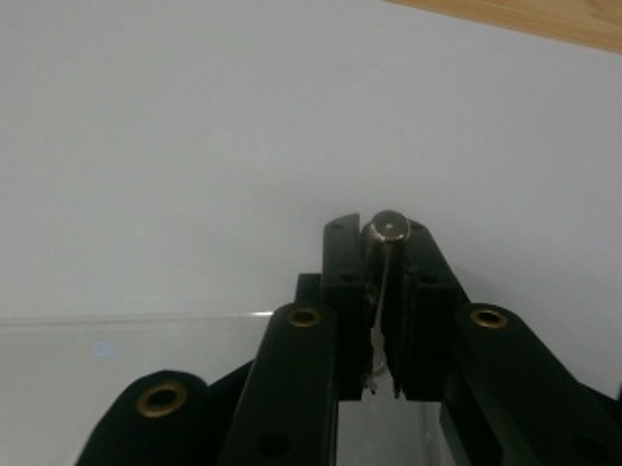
- Figure out whether the spot at (x=144, y=115) or the spot at (x=475, y=323) is nearer the camera. Format: JSON
- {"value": "spot at (x=475, y=323)"}
- quick check: the spot at (x=414, y=447) or the spot at (x=306, y=346) closer to cam? Format: JSON
- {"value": "spot at (x=306, y=346)"}
- The spot at (x=586, y=30) is how far from the camera? Give it in meters. Format: JSON
- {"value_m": 0.230}
- Distance of the spot at (x=483, y=319) from camera < 0.035 m? Format: JSON
- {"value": false}
- How far is the spot at (x=512, y=142) from where the picture was taken? Give it in meters. Format: JSON
- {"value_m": 0.164}
